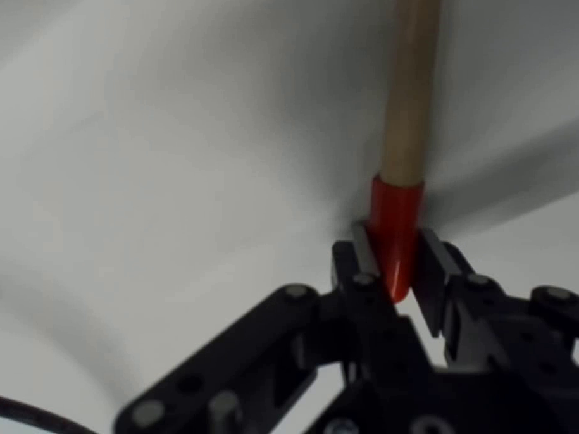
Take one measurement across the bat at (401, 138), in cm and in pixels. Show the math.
True span ≈ 1.4 cm
Edge pixels: (383, 136), (428, 141)
Apparent span = √((428 − 383)² + (141 − 136)²) = 45 px
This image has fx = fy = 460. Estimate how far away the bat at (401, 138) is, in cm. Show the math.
Distance from the camera = focal length × true span ÷ apparent span = 460 × 1.4 ÷ 45 = 14.3 cm
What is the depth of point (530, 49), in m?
0.139
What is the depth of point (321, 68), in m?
0.146
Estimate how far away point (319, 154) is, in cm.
16.1
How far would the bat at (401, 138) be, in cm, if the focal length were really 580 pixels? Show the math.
Distance from the camera = focal length × true span ÷ apparent span = 580 × 1.4 ÷ 45 = 18.0 cm
